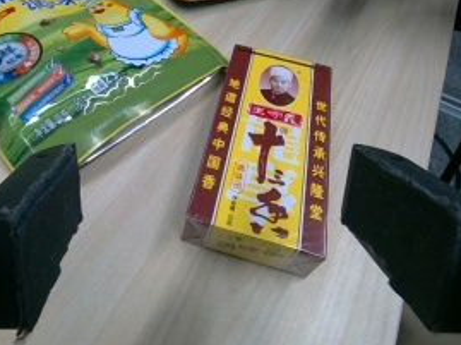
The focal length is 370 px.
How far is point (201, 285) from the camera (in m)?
0.160
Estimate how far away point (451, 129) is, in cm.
114.1
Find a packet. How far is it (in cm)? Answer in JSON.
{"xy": [57, 52], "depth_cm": 20.4}
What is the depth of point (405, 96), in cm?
24.6
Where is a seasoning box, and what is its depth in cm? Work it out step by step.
Position in the image: (259, 201)
Edge pixels: (208, 141), (328, 175)
Size in the image = √((328 - 208)² + (175 - 141)²) = 125 px
Physical size ≈ 5.7 cm
Distance from the camera = focal length · physical size / size in the image = 370 · 5.7 / 125 = 16.9 cm
